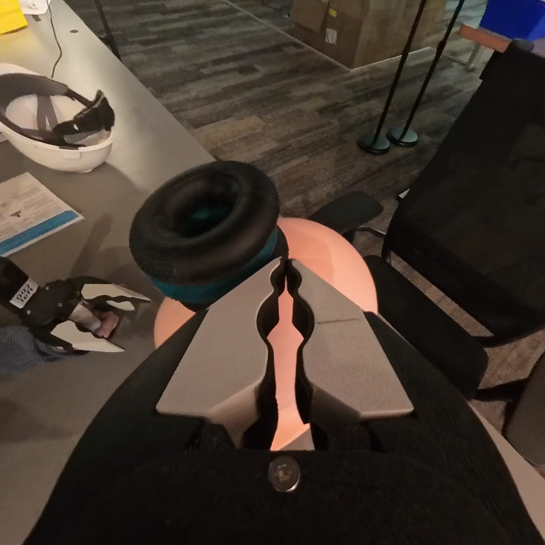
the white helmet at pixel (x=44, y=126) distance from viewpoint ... 71.7 centimeters.
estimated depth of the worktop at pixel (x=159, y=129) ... 88.8 centimeters.
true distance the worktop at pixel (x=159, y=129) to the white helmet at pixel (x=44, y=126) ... 28.4 centimeters.
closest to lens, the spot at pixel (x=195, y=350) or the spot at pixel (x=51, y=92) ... The spot at pixel (x=195, y=350).
